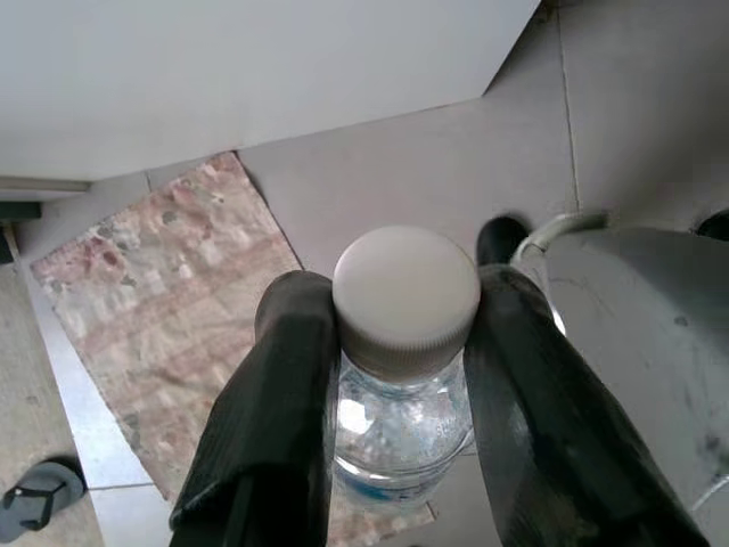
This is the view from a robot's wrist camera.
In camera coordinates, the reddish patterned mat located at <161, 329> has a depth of 727 millimetres.
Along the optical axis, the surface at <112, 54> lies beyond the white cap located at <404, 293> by 169 millimetres.
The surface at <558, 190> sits 612 millimetres from the camera.
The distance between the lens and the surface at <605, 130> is 591 millimetres.
